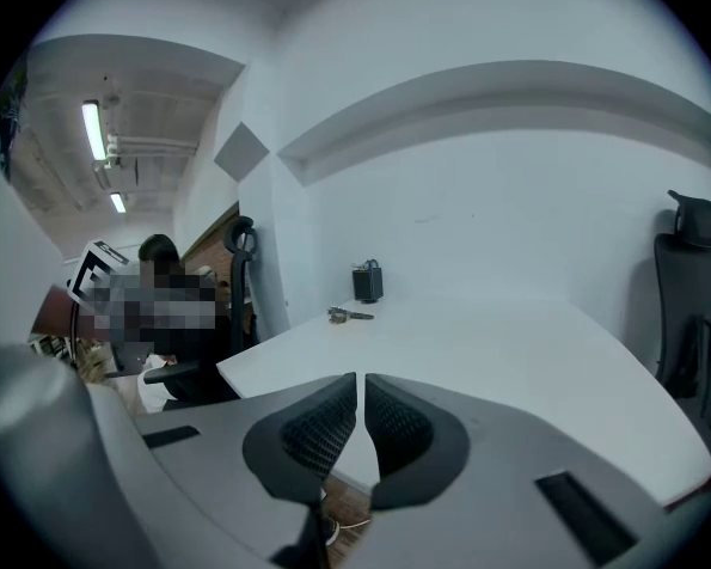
1. distance camera the pen holder near (x=368, y=283)
No need to be exact.
Roughly 71 cm.
2. distance camera the point at (x=322, y=218)
No need to be exact.
Roughly 91 cm.
3. distance camera the point at (x=440, y=165)
No need to be exact.
Roughly 57 cm.
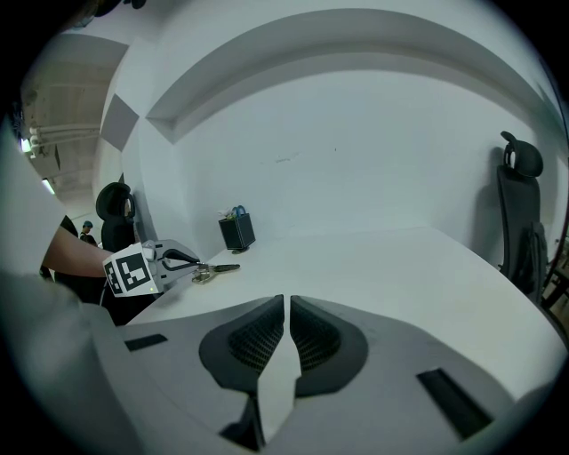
4. distance camera the white table near (x=374, y=267)
No need to be exact.
Roughly 27 cm.
5. distance camera the point at (x=242, y=279)
No need to be exact.
Roughly 32 cm.
6. distance camera the point at (x=209, y=305)
No need to be exact.
Roughly 24 cm.
